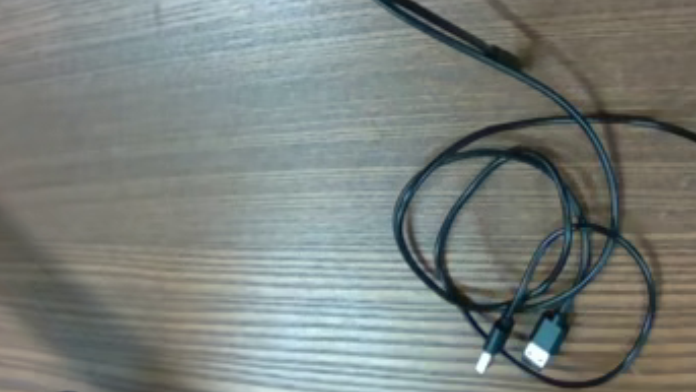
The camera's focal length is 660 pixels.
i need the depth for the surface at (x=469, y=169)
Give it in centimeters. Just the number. 30.6
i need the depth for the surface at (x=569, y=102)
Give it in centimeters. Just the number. 26.5
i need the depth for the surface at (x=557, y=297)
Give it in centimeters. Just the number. 30.8
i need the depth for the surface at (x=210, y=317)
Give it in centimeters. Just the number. 41.2
